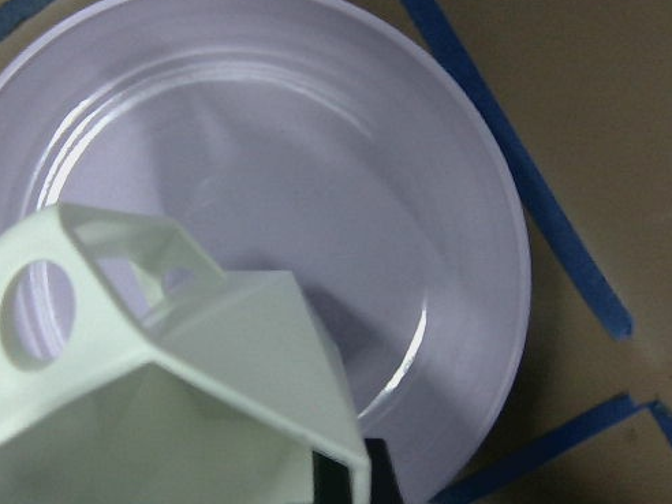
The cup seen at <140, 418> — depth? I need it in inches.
7.1 in
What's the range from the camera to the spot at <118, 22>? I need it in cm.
21.0 cm
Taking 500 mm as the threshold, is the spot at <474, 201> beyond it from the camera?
no
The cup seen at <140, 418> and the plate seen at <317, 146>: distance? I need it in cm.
10.7 cm
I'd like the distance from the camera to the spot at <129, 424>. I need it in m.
0.176 m
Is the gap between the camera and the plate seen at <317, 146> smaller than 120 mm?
no
